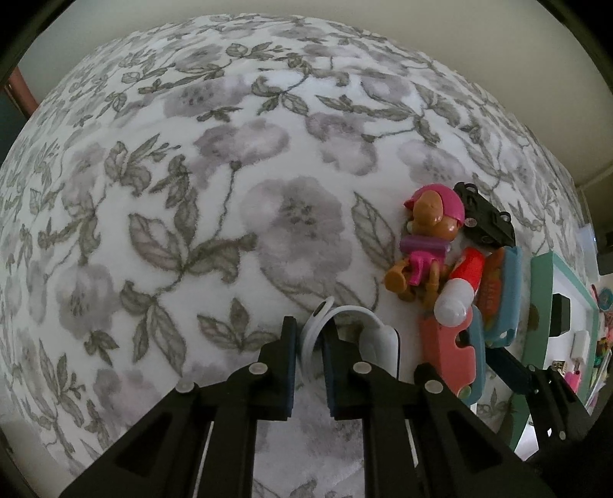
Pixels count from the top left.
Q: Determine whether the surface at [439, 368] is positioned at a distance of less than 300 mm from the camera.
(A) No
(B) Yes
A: B
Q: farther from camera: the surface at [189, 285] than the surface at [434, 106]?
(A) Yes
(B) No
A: B
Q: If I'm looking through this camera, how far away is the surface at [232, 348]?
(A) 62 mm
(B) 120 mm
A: B
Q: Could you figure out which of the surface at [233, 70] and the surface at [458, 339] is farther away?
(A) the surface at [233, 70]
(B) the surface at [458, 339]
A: A
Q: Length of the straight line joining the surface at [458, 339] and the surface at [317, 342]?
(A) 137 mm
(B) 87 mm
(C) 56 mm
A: B
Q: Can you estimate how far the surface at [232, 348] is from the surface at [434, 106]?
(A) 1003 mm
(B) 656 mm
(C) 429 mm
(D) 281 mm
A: D
